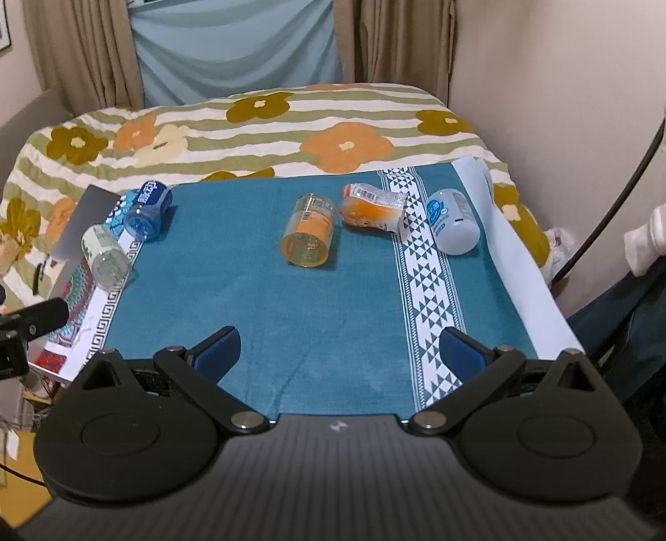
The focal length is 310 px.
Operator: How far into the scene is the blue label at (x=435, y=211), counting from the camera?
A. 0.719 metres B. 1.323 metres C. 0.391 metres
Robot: C
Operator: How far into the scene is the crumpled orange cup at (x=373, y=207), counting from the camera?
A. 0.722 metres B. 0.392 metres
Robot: B
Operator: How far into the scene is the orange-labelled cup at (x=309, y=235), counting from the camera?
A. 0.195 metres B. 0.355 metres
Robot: B
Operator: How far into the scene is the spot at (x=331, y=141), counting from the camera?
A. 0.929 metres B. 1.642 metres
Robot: A
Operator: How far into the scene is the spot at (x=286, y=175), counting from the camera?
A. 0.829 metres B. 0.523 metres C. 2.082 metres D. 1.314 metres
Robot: A
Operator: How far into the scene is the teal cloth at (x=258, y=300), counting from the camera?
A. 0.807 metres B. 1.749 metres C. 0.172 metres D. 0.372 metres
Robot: D
